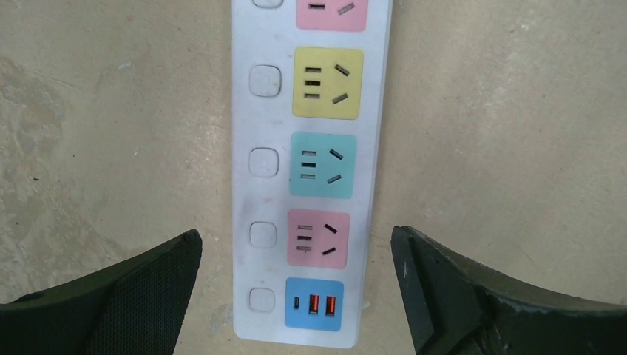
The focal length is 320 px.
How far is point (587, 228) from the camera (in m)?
0.197
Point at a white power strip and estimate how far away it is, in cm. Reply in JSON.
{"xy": [310, 44], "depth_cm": 15.5}
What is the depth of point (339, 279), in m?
0.182
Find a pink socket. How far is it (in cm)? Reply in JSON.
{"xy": [330, 15], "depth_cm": 15.1}
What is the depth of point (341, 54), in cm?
15.5
